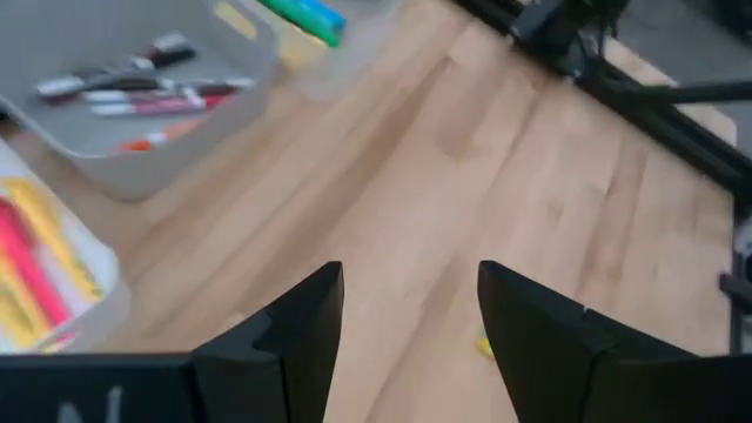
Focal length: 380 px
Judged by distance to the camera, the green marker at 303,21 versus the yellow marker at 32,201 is farther.
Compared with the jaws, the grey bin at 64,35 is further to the left in the image.
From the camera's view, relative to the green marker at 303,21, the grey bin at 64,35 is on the left.
